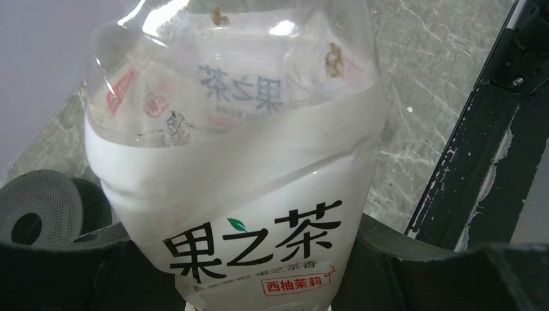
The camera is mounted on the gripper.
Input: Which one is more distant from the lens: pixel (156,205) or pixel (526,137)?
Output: Pixel (526,137)
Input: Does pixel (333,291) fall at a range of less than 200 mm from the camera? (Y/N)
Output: Y
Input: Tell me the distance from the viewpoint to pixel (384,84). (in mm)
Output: 486 mm
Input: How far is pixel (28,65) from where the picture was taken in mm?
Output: 524 mm
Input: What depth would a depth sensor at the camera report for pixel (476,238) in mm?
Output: 384 mm
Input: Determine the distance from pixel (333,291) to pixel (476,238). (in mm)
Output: 399 mm
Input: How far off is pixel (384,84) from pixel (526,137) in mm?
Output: 223 mm
